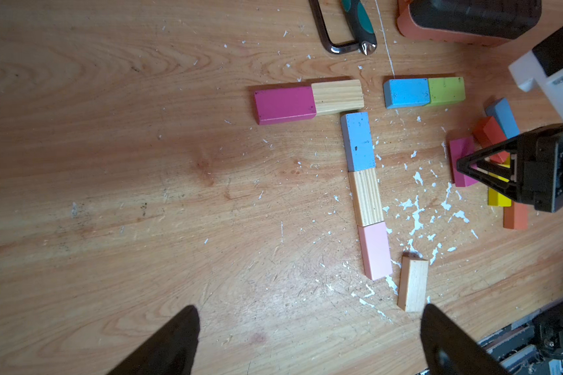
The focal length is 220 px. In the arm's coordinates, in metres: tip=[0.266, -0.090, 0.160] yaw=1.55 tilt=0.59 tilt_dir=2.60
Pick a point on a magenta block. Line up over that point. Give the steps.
Magenta block: at (285, 104)
Where the gripper would land: (266, 247)
Offset right in the image ~ 0.015 m
Offset up in the image ~ 0.136 m
Image right, in the arm's axes = (cos(yaw), sin(yaw)) = (cos(1.55), sin(1.55)) = (0.021, 1.000)
Image up, in the arm's axes = (-sin(yaw), cos(yaw)) = (-1.000, 0.021)
Move = offset right * image right + offset up * image up = 0.015 * (0.021, 1.000) + 0.136 * (-1.000, 0.021) = (-0.136, 0.018) m
Goal = tip + move = (0.266, -0.090) + (-0.136, 0.018) = (0.130, -0.072) m
Length of the move = sqrt((-0.136)**2 + 0.018**2) = 0.137 m
Already lined up (within 0.02 m)? 0.137 >= 0.02, so no
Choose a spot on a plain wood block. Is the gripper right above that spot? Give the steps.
Plain wood block: at (337, 96)
Where the gripper would land: (266, 247)
Offset right in the image ~ 0.073 m
Offset up in the image ~ 0.152 m
Image right, in the arm's axes = (cos(yaw), sin(yaw)) = (cos(1.55), sin(1.55)) = (0.021, 1.000)
Image up, in the arm's axes = (-sin(yaw), cos(yaw)) = (-1.000, 0.021)
Move = offset right * image right + offset up * image up = 0.073 * (0.021, 1.000) + 0.152 * (-1.000, 0.021) = (-0.150, 0.076) m
Goal = tip + move = (0.266, -0.090) + (-0.150, 0.076) = (0.116, -0.014) m
Length of the move = sqrt((-0.150)**2 + 0.076**2) = 0.168 m
Lined up (within 0.02 m)? 0.168 >= 0.02, so no
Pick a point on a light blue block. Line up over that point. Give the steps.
Light blue block: at (406, 93)
Where the gripper would land: (266, 247)
Offset right in the image ~ 0.165 m
Offset up in the image ~ 0.166 m
Image right, in the arm's axes = (cos(yaw), sin(yaw)) = (cos(1.55), sin(1.55)) = (0.021, 1.000)
Image up, in the arm's axes = (-sin(yaw), cos(yaw)) = (-1.000, 0.021)
Move = offset right * image right + offset up * image up = 0.165 * (0.021, 1.000) + 0.166 * (-1.000, 0.021) = (-0.163, 0.168) m
Goal = tip + move = (0.266, -0.090) + (-0.163, 0.168) = (0.103, 0.078) m
Length of the move = sqrt((-0.163)**2 + 0.168**2) = 0.234 m
Already lined up (within 0.02 m)? 0.234 >= 0.02, so no
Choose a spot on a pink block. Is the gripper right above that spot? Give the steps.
Pink block: at (375, 249)
Where the gripper would land: (266, 247)
Offset right in the image ~ 0.122 m
Offset up in the image ~ -0.008 m
Image right, in the arm's axes = (cos(yaw), sin(yaw)) = (cos(1.55), sin(1.55)) = (0.021, 1.000)
Image up, in the arm's axes = (-sin(yaw), cos(yaw)) = (-1.000, 0.021)
Move = offset right * image right + offset up * image up = 0.122 * (0.021, 1.000) + (-0.008) * (-1.000, 0.021) = (0.011, 0.122) m
Goal = tip + move = (0.266, -0.090) + (0.011, 0.122) = (0.277, 0.032) m
Length of the move = sqrt(0.011**2 + 0.122**2) = 0.122 m
Lined up (within 0.02 m)? 0.122 >= 0.02, so no
